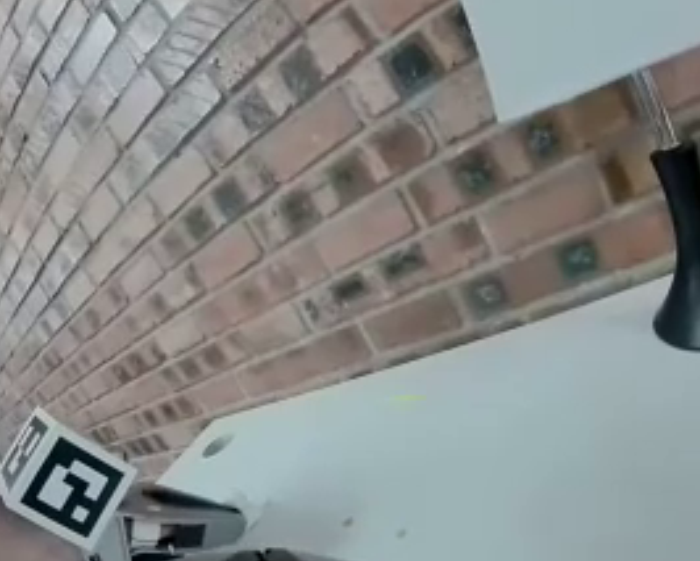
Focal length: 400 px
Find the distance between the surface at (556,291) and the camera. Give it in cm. Estimated at 41.8 centimetres.
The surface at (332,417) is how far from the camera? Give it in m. 0.457 metres from the camera.
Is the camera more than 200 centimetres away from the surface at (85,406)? No.
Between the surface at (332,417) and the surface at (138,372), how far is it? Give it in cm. About 46.7 centimetres apart.
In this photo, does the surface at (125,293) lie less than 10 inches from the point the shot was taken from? No.
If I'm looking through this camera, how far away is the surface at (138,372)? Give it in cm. The depth is 69.7 centimetres.
